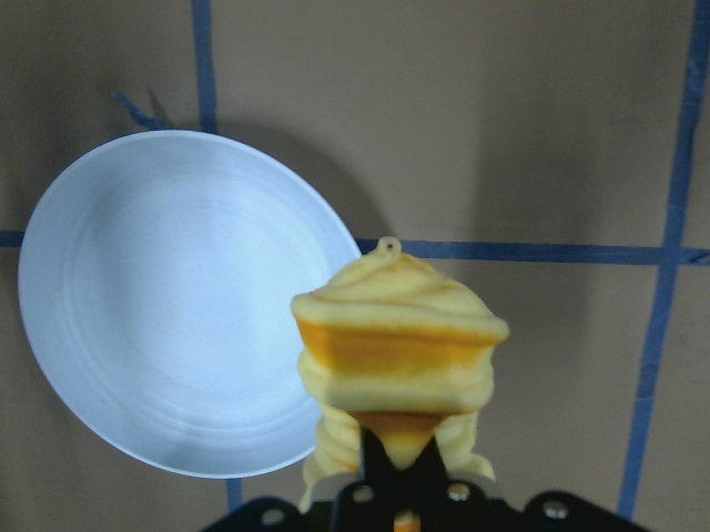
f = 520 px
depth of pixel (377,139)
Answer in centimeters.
25 cm
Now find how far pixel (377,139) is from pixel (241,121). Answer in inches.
3 in
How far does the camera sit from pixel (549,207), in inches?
10 in
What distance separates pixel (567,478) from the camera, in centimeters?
29 cm
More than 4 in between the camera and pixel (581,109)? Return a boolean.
true
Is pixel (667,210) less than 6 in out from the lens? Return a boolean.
false
